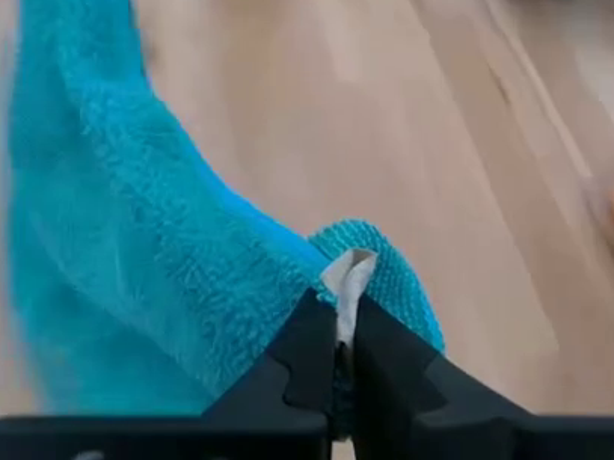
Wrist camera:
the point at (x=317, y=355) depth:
2.9 in.
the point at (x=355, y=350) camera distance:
3.3 in.
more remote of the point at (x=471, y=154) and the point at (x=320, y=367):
The point at (x=471, y=154).
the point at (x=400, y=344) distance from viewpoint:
3.0 in.
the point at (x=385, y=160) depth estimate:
15.2 in.
